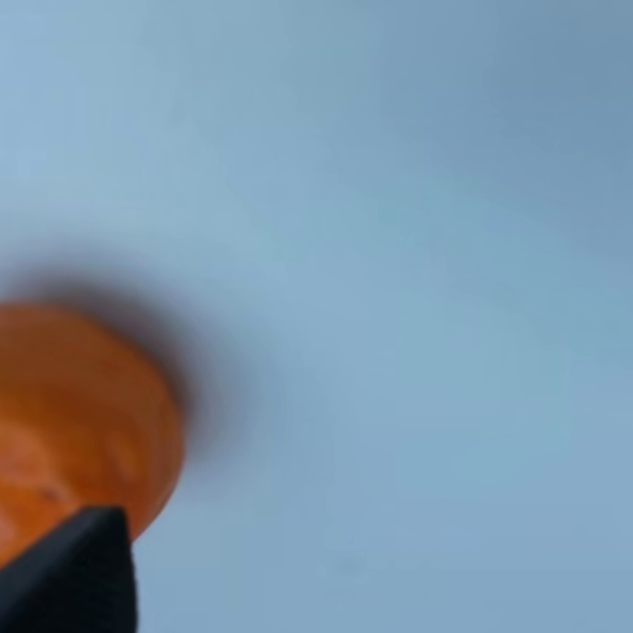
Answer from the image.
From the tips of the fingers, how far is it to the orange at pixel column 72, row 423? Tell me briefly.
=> 113 mm from the fingertips.
